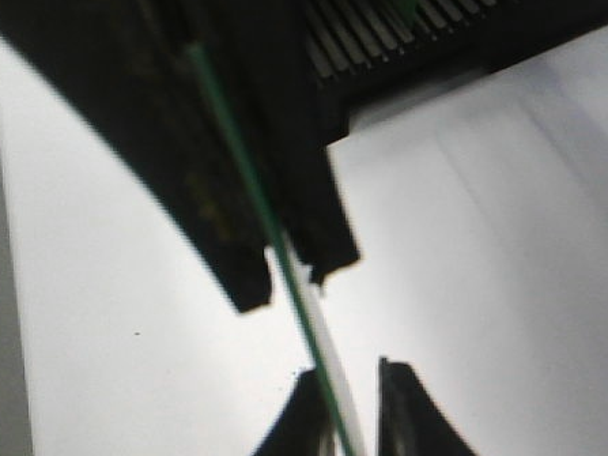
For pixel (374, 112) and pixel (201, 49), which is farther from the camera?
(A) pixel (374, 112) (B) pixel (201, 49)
A
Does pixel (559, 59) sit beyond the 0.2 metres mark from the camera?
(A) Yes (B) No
A
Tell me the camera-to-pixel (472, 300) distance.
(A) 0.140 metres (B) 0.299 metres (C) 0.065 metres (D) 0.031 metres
B
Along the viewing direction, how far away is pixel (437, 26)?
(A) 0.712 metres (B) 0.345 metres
B
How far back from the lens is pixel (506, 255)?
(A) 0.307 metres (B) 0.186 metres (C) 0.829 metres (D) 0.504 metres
A
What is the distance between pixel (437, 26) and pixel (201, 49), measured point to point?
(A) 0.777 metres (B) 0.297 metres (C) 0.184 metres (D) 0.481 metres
B
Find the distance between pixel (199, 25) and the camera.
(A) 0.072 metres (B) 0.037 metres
A
